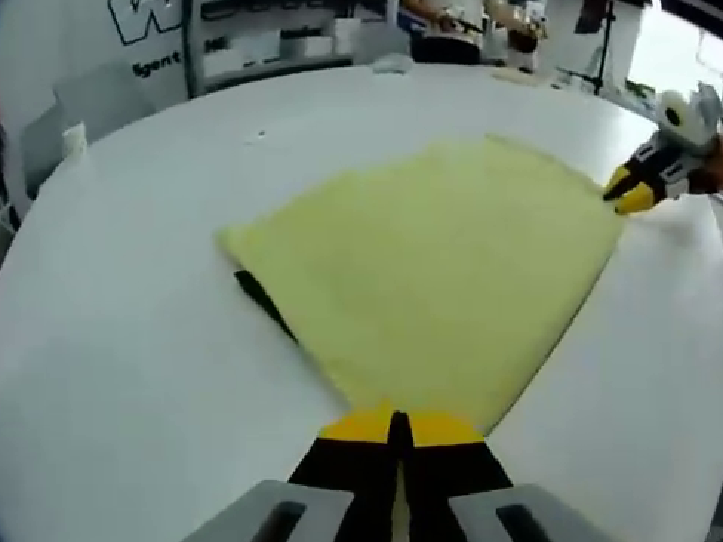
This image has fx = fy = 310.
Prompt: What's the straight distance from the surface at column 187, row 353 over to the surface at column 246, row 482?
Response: Around 8.0 cm.

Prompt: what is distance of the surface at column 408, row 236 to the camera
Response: Around 21.7 cm.

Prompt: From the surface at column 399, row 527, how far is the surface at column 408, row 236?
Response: Around 17.8 cm.

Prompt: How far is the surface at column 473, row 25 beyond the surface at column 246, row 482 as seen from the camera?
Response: Around 100.9 cm.

